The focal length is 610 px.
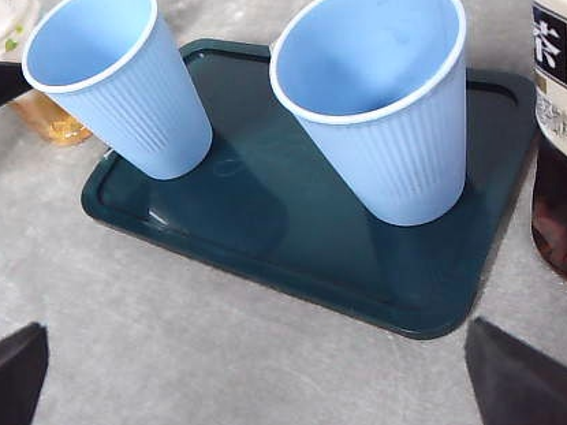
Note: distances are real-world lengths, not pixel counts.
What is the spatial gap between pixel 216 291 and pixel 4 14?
0.739 ft

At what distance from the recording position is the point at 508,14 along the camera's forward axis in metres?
0.38

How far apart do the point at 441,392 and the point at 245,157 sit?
0.18 meters

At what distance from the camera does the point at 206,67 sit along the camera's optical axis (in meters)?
0.45

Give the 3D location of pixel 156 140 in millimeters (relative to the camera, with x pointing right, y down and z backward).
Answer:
(-76, -43, -364)

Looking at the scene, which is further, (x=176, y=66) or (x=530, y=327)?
(x=176, y=66)

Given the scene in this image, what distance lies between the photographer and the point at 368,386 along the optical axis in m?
0.30

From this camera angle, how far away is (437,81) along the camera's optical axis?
235 mm

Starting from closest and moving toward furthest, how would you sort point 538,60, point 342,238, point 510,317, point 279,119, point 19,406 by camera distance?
point 19,406, point 538,60, point 510,317, point 342,238, point 279,119

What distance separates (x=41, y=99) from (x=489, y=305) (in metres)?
0.32

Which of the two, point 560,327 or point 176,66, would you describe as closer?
point 560,327

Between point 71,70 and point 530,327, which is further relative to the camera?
point 71,70

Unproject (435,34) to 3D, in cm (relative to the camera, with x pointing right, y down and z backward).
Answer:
(6.9, -8.1, -28.1)

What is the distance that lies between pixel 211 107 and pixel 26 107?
5.14 inches

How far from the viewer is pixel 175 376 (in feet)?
1.10

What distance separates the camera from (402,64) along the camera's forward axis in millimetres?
311

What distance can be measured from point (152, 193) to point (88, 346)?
0.10m

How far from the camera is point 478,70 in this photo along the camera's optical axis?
36.3 cm

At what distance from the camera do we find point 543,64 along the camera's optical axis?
0.631 ft

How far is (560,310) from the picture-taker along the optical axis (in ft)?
0.94

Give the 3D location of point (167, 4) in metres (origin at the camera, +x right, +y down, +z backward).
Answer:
(-0.098, -0.176, -0.513)

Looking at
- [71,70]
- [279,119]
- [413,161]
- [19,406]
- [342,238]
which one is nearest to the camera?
[19,406]

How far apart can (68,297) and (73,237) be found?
0.04 m
